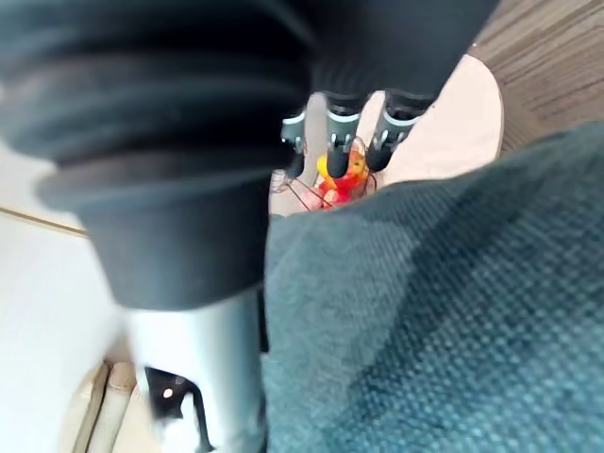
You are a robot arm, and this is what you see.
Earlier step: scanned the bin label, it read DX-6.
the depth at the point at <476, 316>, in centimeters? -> 7.8
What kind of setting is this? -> Indoors, pale tabletop, wood-look surface nearby
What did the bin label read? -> DX-6
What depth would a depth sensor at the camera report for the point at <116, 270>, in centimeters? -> 6.8
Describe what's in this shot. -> A black and silver robot gripper hangs over blue-grey woven fabric, with a red and yellow item in a wire holder on a pale round-cornered surface behind it.
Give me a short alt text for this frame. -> Robot gripper close to blue-grey fabric
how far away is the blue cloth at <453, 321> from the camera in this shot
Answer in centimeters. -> 8.3
